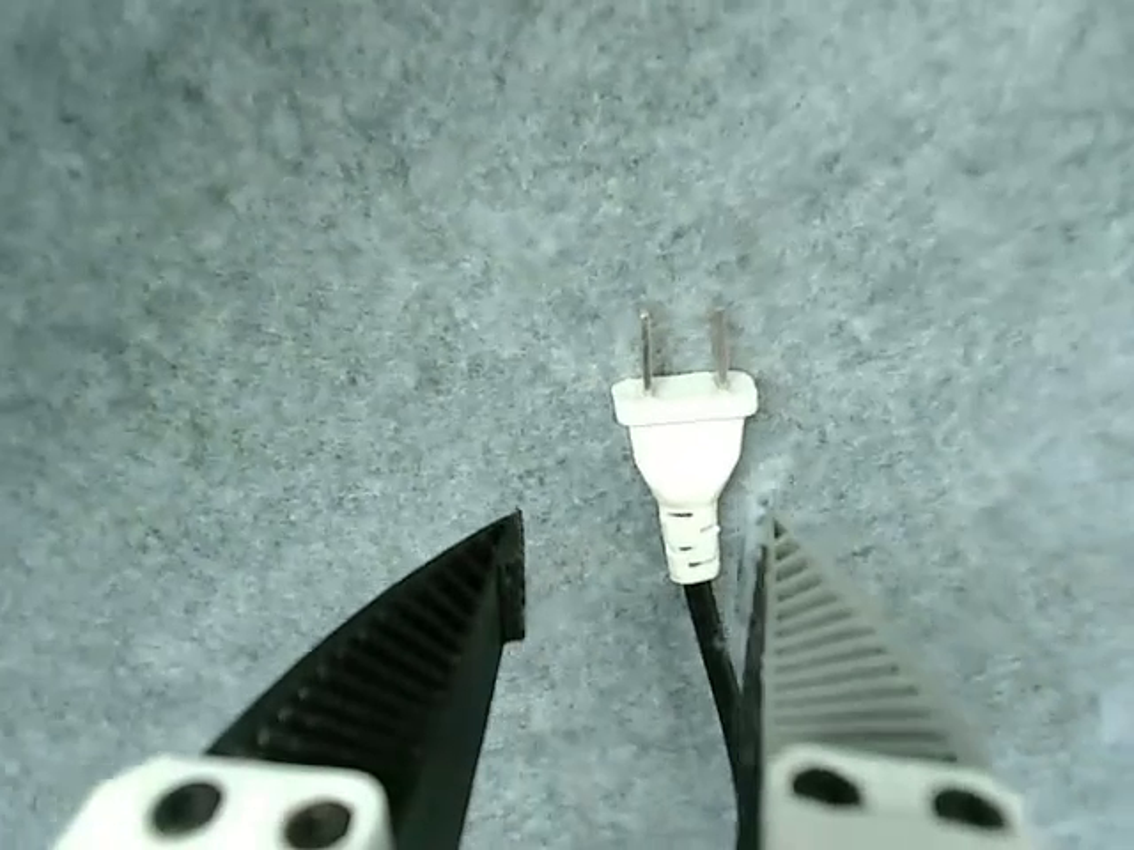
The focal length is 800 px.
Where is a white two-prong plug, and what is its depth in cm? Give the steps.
Pixel: (686, 417)
Edge pixels: (634, 460), (743, 423)
Span in the image = sqrt((743 - 634)^2 + (460 - 423)^2) = 115 px
True span ≈ 2.0 cm
Depth = focal length * true span / span in the image = 800 * 2.0 / 115 = 13.9 cm
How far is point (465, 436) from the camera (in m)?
0.152
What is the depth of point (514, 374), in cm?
14.6
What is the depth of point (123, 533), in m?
0.163
